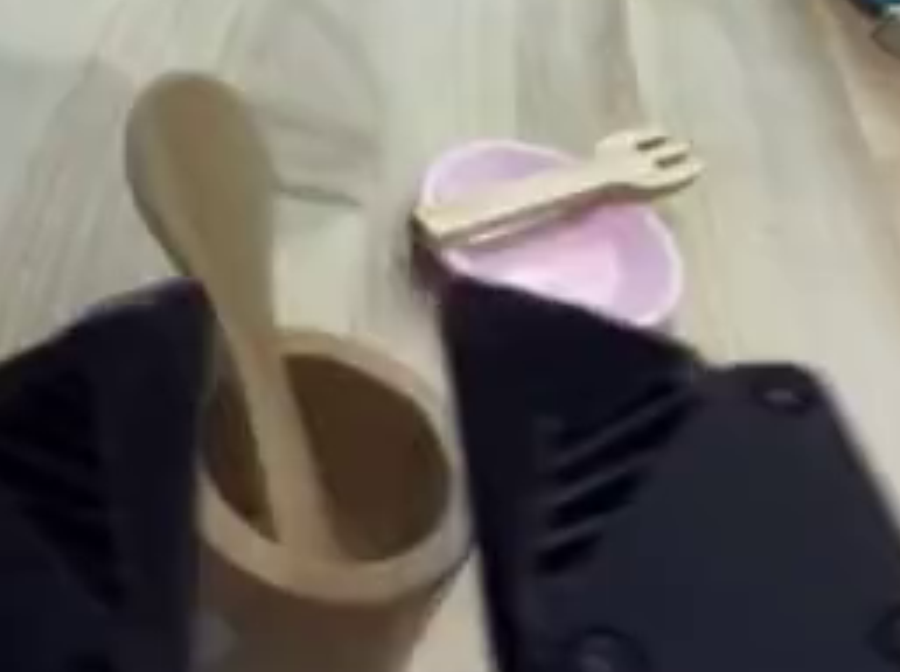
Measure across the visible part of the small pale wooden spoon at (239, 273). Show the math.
Physical span ≈ 8.2 cm
Edge pixels: (161, 78), (325, 487)
Apparent span = √((325 − 161)² + (487 − 78)²) = 441 px
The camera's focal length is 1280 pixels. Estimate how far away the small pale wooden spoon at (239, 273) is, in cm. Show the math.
Distance = focal length × physical span ÷ apparent span = 1280 × 8.2 ÷ 441 = 23.8 cm
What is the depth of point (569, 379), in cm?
14.9
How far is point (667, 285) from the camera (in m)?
0.358
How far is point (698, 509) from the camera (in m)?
0.126
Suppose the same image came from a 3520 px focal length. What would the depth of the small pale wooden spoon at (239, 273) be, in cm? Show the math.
Distance = focal length × physical span ÷ apparent span = 3520 × 8.2 ÷ 441 = 65.5 cm
